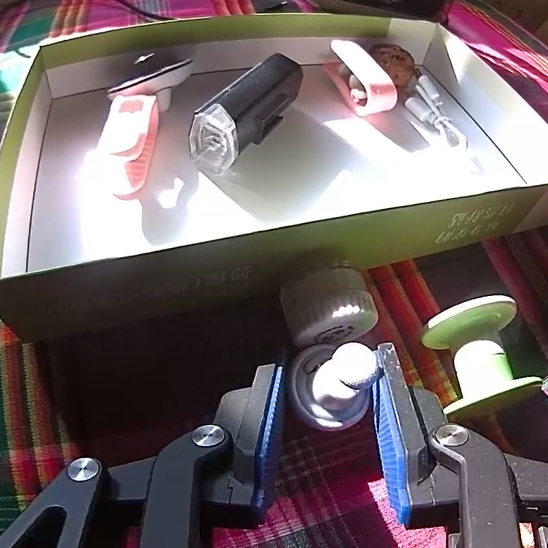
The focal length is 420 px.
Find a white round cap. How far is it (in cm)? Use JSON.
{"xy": [328, 311], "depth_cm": 11.5}
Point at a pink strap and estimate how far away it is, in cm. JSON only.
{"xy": [362, 85], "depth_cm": 21.2}
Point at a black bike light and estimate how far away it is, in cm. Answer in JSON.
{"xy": [247, 115], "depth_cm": 15.9}
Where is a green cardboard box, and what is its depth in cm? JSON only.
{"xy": [261, 257], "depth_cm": 11.9}
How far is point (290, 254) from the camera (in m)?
0.12
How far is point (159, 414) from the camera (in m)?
0.11
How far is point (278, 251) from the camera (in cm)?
12.0
